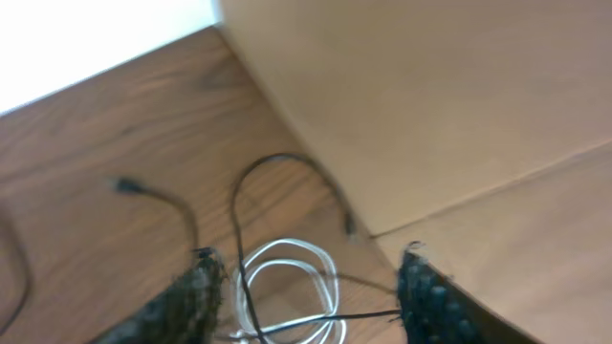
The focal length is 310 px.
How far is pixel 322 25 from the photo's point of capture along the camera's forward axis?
24.4 centimetres

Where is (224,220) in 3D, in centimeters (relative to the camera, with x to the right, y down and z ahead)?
(-10.2, 6.4, 40.0)

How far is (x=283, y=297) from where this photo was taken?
377mm

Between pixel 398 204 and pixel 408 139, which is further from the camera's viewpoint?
pixel 398 204

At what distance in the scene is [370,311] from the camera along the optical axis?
38.2 centimetres

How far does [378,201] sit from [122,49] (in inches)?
16.17

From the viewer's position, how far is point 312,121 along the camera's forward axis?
1.234 feet

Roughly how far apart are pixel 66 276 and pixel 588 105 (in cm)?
48.0

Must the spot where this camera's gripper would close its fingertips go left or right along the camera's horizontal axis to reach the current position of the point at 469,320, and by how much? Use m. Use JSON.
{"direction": "right", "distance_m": 0.033}

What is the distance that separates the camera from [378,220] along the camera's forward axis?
364mm

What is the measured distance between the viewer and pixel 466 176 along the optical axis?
0.649 ft

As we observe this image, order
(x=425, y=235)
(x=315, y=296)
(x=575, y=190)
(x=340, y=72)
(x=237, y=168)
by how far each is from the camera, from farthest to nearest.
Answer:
(x=237, y=168) → (x=315, y=296) → (x=425, y=235) → (x=340, y=72) → (x=575, y=190)

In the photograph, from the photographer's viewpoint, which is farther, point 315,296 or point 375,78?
point 315,296

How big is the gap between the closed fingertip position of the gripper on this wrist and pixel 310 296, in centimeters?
31.0

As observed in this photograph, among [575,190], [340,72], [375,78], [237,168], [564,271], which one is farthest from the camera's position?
[237,168]

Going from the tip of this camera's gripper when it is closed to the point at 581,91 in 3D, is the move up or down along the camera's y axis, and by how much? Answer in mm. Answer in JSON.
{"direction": "up", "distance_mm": 65}

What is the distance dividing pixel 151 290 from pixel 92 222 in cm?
11.5

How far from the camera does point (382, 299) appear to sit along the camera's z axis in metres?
0.39

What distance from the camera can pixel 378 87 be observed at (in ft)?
0.74

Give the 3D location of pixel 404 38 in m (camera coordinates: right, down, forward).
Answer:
(0.059, -0.076, 0.178)

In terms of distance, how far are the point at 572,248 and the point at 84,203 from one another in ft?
1.56

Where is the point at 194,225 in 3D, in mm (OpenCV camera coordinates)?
(-138, 70, 394)

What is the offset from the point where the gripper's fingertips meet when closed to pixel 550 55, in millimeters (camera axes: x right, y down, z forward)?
(97, -80, 25)

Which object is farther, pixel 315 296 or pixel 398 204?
pixel 315 296

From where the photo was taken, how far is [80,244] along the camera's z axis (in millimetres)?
373

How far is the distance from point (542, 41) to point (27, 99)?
558 millimetres

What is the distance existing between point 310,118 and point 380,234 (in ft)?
0.54
